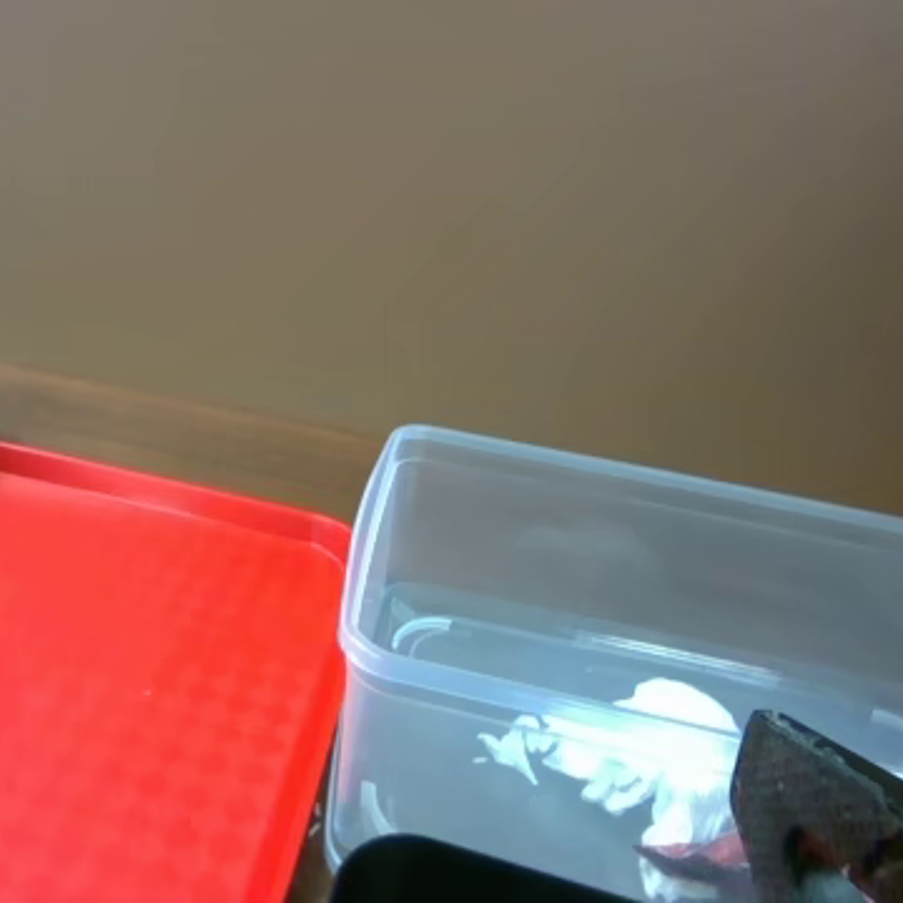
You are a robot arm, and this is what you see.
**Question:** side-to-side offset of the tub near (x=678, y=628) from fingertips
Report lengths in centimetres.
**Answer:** right by 17 centimetres

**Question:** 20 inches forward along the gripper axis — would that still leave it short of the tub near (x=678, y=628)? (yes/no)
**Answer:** no

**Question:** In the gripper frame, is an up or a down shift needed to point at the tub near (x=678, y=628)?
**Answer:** down

